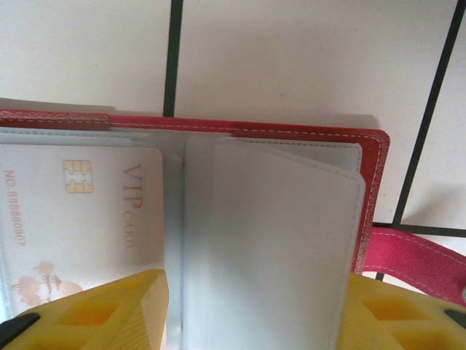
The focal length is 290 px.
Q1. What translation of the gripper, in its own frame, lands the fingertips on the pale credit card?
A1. Left: 0.055 metres / up: 0.015 metres / forward: 0.015 metres

